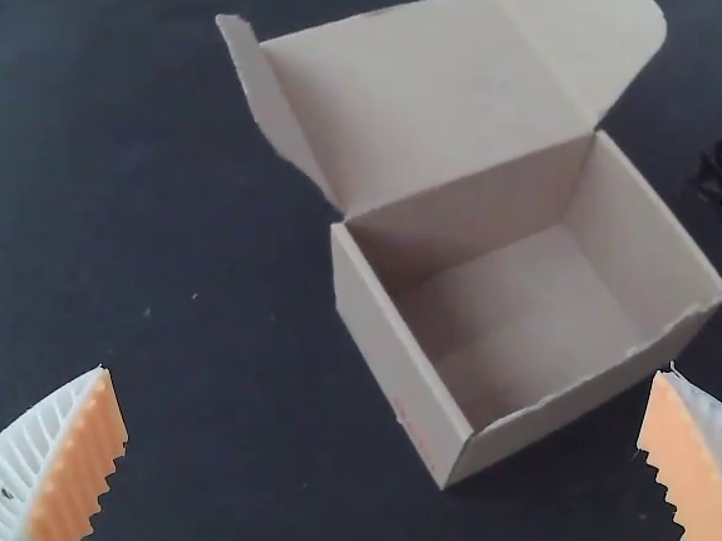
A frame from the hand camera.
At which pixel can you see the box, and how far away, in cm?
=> (520, 326), 41.2 cm
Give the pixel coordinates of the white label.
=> The camera can't see the white label from here.
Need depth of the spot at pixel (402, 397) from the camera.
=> About 35.0 cm.
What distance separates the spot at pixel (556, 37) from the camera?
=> Close to 39.7 cm.
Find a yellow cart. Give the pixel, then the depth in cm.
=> I can't spot any yellow cart.
